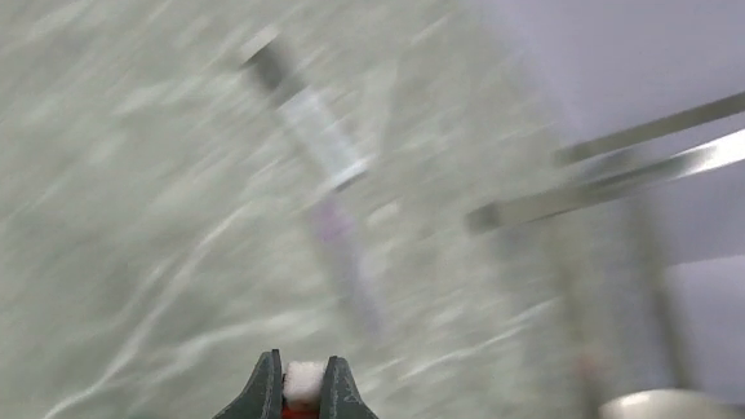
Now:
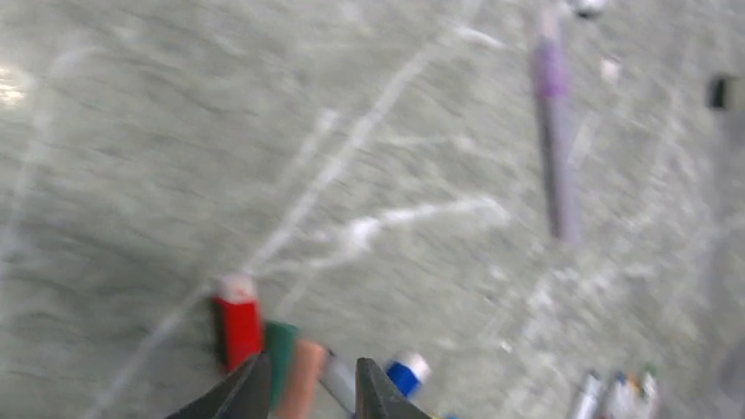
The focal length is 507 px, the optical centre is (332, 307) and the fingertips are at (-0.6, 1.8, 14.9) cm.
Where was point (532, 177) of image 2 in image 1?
[331, 294]
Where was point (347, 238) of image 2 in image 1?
[181, 353]
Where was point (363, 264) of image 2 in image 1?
[198, 370]
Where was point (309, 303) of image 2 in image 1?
[155, 406]
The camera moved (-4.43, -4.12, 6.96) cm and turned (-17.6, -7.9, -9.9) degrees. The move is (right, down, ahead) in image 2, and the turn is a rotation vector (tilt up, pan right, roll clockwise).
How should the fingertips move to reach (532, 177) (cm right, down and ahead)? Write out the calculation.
In image 1: (331, 294)
Lens distortion: small
With the camera's turn undone = (331, 294) rotated by (17.6, 7.9, 9.9) degrees = (420, 138)
Disparity in x = 420 - 532 = -112 px
Pixels from centre = 420 - 332 = 88 px
Depth = (focal length · move right - pixels from centre · move ahead) / disparity = (507 · (-4.43) - 88 · 6.96) / (-112) = (-2246.01 - 612.48) / (-112) = -2858.49 / (-112) = 25.5 cm
Right of the camera = (x - centre x) · depth / focal length = (532 - 332) · 25.5 / 507 = 10.1 cm
Down from the camera = (y - centre y) · depth / focal length = (177 - 307) · 25.5 / 507 = -6.5 cm
Offset = (right, down, depth) - fingertips = (10.1, -6.5, 25.5) - (-0.6, 1.8, 14.9) = (10.7, -8.3, 10.6) cm
Between the fingers? no
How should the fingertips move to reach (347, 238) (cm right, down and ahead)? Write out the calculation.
In image 1: (181, 353)
Lens distortion: small
With the camera's turn undone = (181, 353) rotated by (17.6, 7.9, 9.9) degrees = (260, 176)
Disparity in x = 260 - 347 = -87 px
Pixels from centre = 260 - 332 = -72 px
Depth = (focal length · move right - pixels from centre · move ahead) / disparity = (507 · (-4.43) - (-72) · 6.96) / (-87) = (-2246.01 - (-501.12)) / (-87) = -1744.89 / (-87) = 20.1 cm
Right of the camera = (x - centre x) · depth / focal length = (347 - 332) · 20.1 / 507 = 0.6 cm
Down from the camera = (y - centre y) · depth / focal length = (238 - 307) · 20.1 / 507 = -2.7 cm
Offset = (right, down, depth) - fingertips = (0.6, -2.7, 20.1) - (-0.6, 1.8, 14.9) = (1.2, -4.5, 5.2) cm
Between the fingers? no
